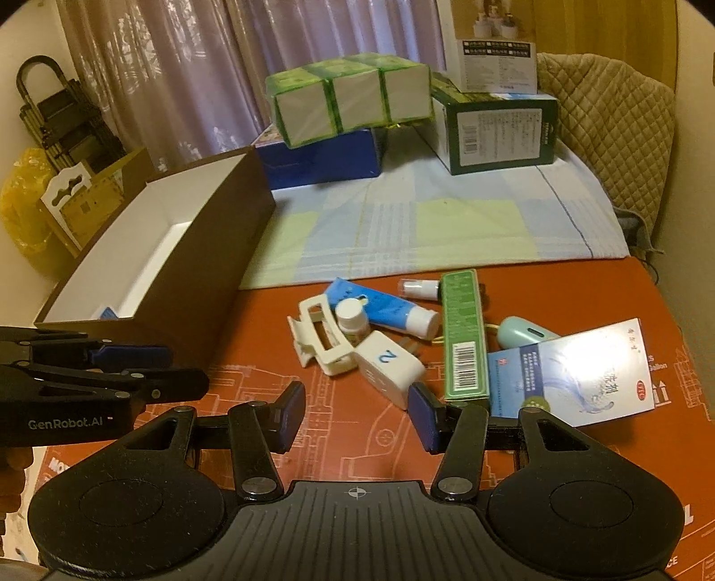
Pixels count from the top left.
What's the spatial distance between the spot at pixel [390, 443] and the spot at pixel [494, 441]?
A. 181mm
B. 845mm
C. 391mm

A. 181mm

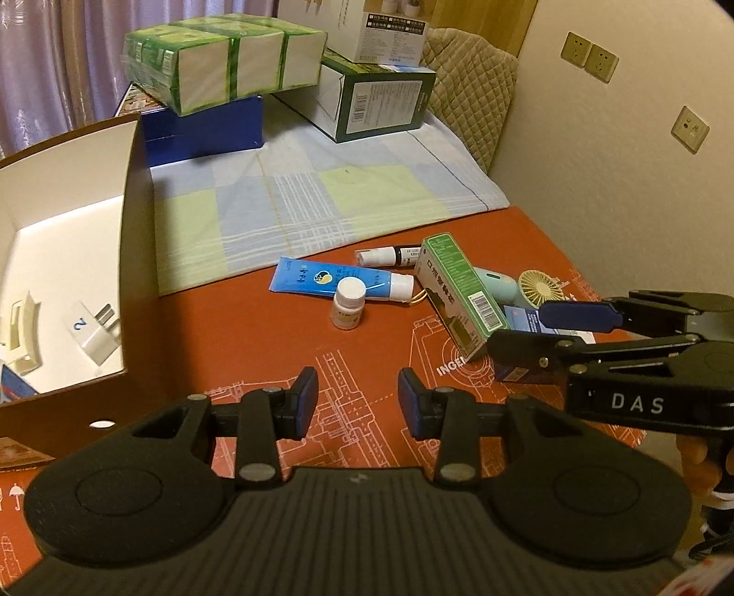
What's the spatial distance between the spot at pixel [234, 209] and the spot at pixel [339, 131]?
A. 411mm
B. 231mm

B. 231mm

